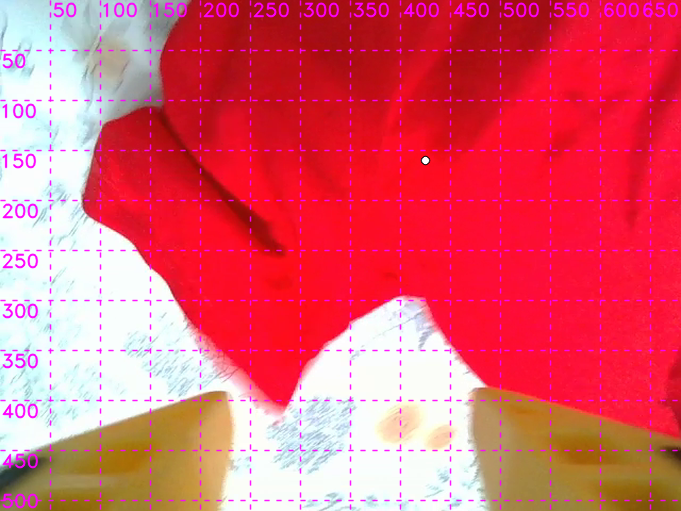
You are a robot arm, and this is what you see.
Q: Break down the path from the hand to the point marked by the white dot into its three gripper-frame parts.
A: Right: 3.7 cm, up: 2.7 cm, forward: 12.9 cm.
